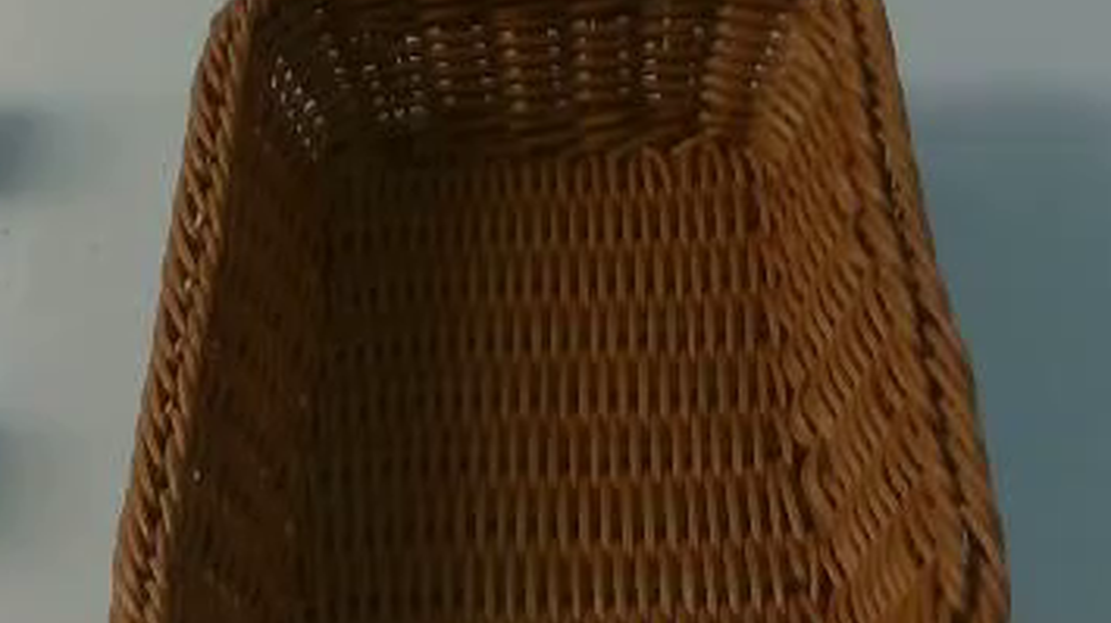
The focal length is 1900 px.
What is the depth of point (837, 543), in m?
0.49
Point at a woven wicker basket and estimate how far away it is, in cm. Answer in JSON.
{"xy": [561, 474], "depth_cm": 52.7}
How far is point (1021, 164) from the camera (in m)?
0.60
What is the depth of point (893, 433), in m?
0.46
